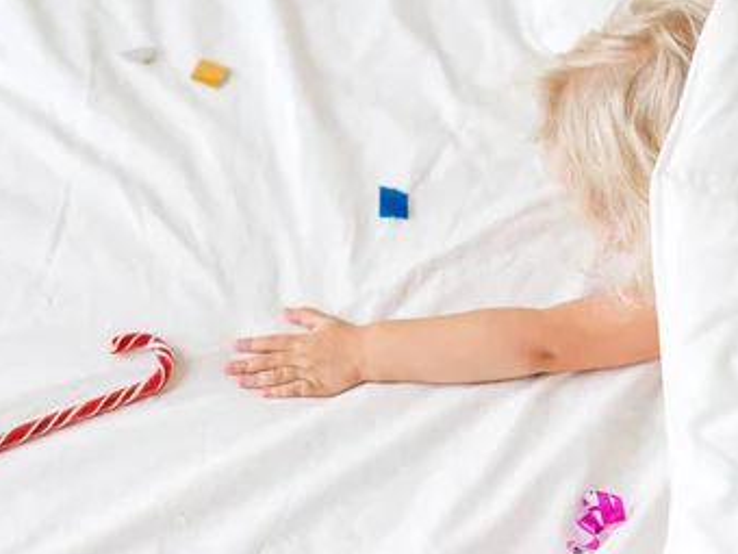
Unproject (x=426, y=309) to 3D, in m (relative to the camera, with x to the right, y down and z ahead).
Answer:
(0.05, 0.03, 1.10)

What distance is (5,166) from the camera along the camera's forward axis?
118 cm

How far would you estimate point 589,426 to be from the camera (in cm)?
100

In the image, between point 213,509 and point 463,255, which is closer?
point 213,509

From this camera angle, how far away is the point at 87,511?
37.9 inches

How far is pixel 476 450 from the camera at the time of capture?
3.28 feet

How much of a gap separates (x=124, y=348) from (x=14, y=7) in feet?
1.40

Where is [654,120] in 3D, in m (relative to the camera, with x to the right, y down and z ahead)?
(0.24, -0.13, 1.03)

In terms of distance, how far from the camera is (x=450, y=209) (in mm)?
1161

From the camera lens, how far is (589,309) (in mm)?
1050

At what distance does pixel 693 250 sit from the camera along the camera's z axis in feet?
2.94

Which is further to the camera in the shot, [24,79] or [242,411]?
[24,79]

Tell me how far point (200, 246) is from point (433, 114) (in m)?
0.27

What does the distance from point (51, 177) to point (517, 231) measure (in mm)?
431

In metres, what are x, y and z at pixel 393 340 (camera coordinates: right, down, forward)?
(0.02, 0.05, 1.05)

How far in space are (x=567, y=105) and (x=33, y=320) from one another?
19.3 inches

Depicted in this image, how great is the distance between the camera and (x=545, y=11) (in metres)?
1.28

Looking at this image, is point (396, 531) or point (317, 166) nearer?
point (396, 531)

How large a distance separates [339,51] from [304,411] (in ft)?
1.38

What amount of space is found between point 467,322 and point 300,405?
15 cm

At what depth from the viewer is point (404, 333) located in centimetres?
105
